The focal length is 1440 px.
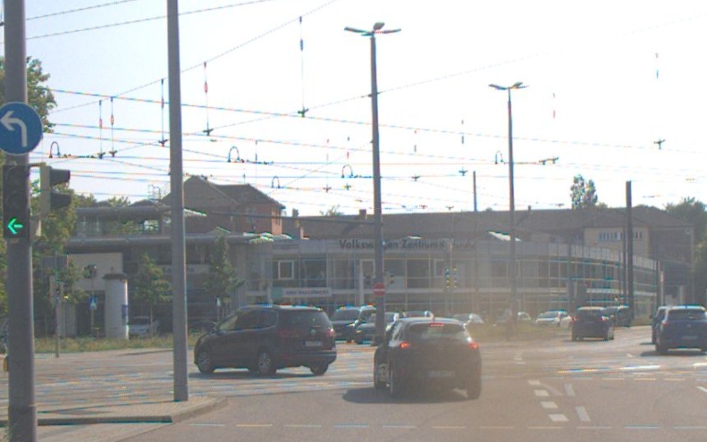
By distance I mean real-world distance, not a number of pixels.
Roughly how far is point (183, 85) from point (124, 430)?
730 cm

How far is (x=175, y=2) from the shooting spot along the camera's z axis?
2429 cm

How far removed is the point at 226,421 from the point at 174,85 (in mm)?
6069

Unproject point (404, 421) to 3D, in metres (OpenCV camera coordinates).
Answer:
(0.76, 2.83, 21.28)

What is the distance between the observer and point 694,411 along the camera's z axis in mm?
23468

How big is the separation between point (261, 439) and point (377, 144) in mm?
48358

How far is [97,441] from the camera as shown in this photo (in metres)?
17.3

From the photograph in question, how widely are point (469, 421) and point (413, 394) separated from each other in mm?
6050

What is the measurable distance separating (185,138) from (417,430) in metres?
7.19

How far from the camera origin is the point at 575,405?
25.0 m

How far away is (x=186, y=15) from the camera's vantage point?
76.4 feet

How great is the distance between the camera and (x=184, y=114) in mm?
24393

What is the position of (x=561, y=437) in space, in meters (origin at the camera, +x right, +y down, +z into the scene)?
(2.72, 2.70, 18.81)

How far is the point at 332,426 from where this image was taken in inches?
798

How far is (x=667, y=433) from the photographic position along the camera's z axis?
19.2 metres

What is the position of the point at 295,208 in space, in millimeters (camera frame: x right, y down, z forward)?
(-2707, -532, 67095)

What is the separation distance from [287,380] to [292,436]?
1421 cm

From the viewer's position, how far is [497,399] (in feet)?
86.4
